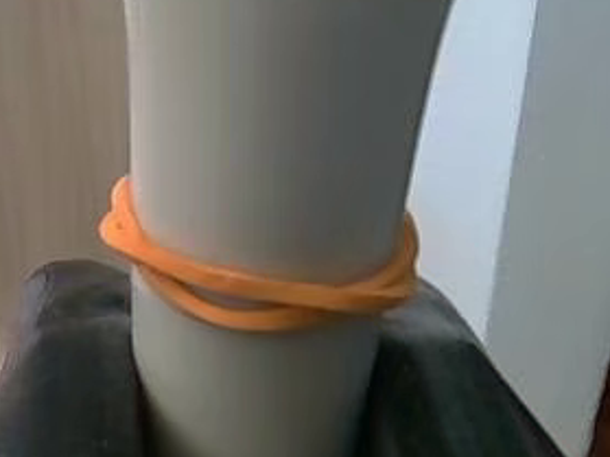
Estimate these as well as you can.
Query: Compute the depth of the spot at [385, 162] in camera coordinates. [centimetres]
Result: 6.3 cm
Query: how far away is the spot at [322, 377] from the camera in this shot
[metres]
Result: 0.069 m
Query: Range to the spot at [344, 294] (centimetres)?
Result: 6.5 cm
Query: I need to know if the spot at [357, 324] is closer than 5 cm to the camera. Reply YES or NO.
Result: NO
